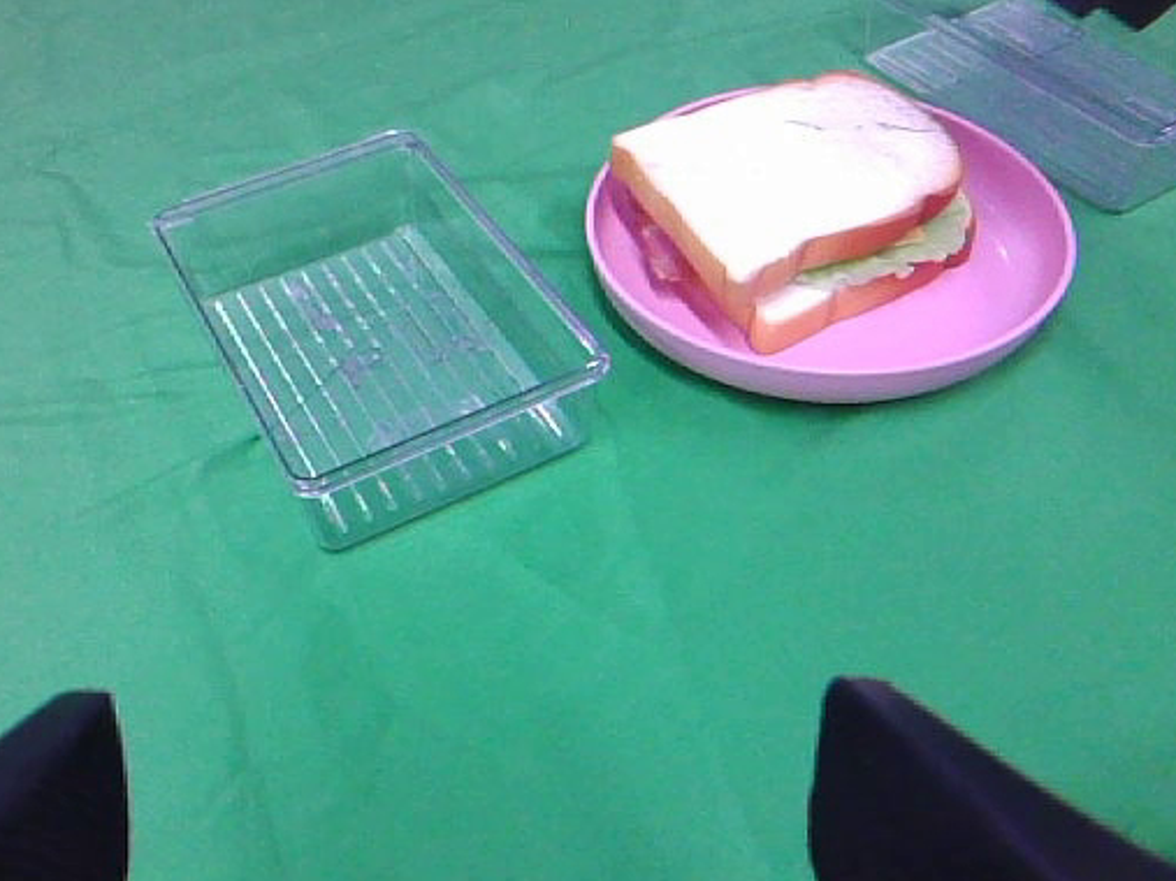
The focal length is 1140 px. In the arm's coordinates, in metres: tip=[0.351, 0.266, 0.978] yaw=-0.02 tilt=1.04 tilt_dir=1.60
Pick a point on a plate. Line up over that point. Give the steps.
Plate: pixel (961, 323)
Spot straight below the gripper: below the picture
Error right in the picture ≈ 0.204 m
Error up in the picture ≈ 0.310 m
Picture right, in the arm's axes = (cos(yaw), sin(yaw)) = (cos(-0.02), sin(-0.02)) = (1.000, -0.020)
Picture up, in the arm's axes = (-sin(yaw), cos(yaw)) = (0.020, 1.000)
Move = error right × picture right + error up × picture up = 0.204 × (1.000, -0.020) + 0.310 × (0.020, 1.000) = (0.210, 0.306) m
New position = tip + move = (0.351, 0.266) + (0.210, 0.306) = (0.561, 0.572) m
Distance to move = √(0.210² + 0.306²) = 0.371 m
Lined up before the move (within 0.02 m)? 0.371 ≥ 0.02, so no
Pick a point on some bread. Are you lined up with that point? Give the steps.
Bread: pixel (780, 179)
Spot straight below the gripper: below the picture
Error right in the picture ≈ 0.129 m
Error up in the picture ≈ 0.362 m
Picture right, in the arm's axes = (cos(yaw), sin(yaw)) = (cos(-0.02), sin(-0.02)) = (1.000, -0.020)
Picture up, in the arm's axes = (-sin(yaw), cos(yaw)) = (0.020, 1.000)
Move = error right × picture right + error up × picture up = 0.129 × (1.000, -0.020) + 0.362 × (0.020, 1.000) = (0.136, 0.359) m
New position = tip + move = (0.351, 0.266) + (0.136, 0.359) = (0.487, 0.625) m
Distance to move = √(0.136² + 0.359²) = 0.384 m
Lined up (within 0.02 m)? 0.384 ≥ 0.02, so no
